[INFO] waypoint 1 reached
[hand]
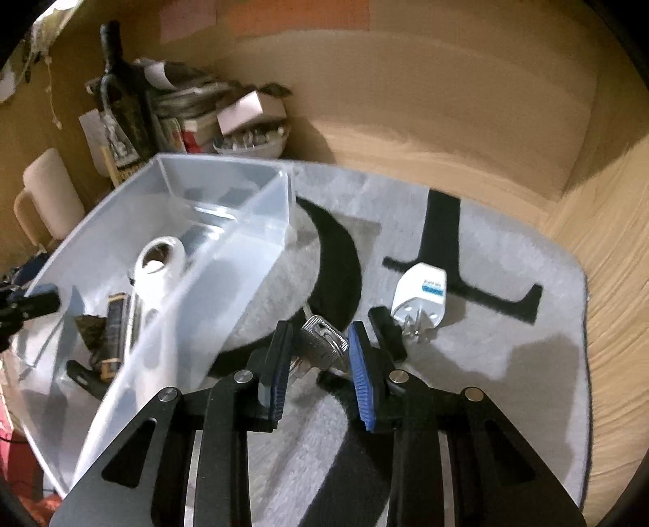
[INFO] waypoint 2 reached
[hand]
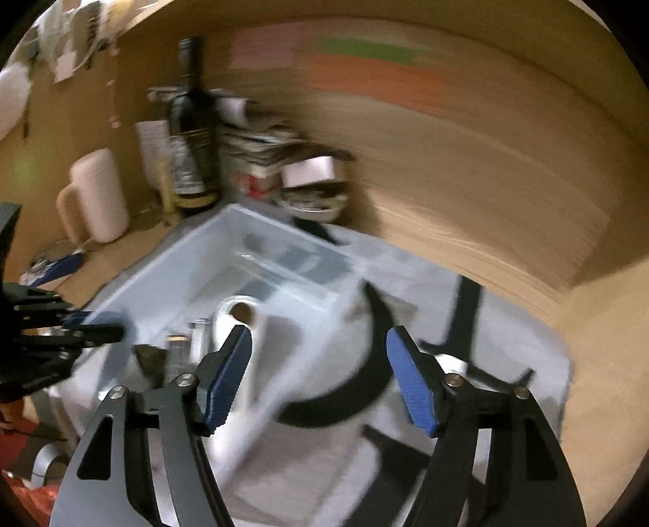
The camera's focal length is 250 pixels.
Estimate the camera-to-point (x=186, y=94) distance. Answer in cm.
22.6
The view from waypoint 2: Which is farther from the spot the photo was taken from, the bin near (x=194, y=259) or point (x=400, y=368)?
bin near (x=194, y=259)
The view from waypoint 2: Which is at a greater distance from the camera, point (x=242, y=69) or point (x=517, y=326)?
point (x=242, y=69)
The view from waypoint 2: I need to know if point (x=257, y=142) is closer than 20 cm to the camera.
No
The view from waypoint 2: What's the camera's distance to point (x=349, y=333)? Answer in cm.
25.1
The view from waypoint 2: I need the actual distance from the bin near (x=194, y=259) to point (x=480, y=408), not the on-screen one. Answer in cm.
26.0
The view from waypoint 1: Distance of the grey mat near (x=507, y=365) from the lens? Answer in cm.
14.4
